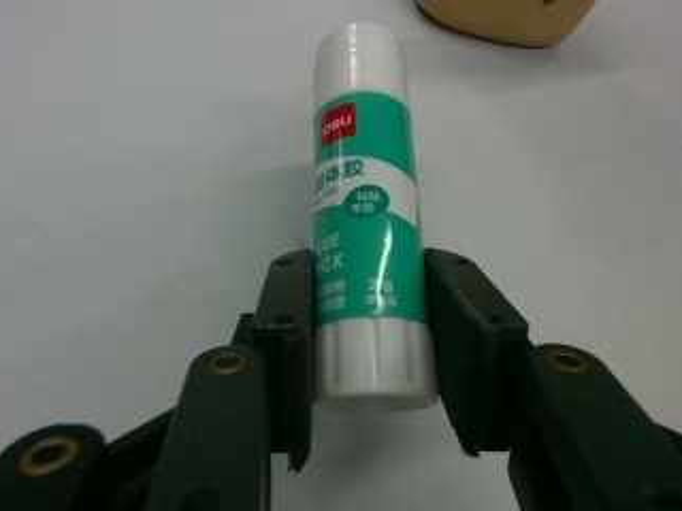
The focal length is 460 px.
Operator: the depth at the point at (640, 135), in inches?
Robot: 8.0
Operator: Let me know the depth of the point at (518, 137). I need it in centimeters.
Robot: 18.7
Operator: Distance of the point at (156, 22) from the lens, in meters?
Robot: 0.177
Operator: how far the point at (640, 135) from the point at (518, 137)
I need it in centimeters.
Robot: 6.2
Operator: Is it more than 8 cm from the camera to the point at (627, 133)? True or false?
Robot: true
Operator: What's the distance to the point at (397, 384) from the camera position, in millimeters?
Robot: 76
